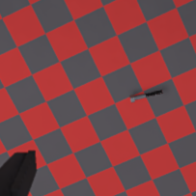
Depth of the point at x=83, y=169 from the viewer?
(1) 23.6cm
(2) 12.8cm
(1)

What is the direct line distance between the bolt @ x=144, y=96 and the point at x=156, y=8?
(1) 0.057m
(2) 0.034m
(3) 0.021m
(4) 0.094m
(1)

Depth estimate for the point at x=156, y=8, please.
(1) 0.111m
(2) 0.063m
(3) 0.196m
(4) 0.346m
(3)

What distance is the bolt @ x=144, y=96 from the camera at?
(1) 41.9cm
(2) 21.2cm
(2)

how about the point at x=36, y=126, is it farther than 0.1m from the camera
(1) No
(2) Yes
(2)

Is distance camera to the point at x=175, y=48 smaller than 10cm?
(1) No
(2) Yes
(1)

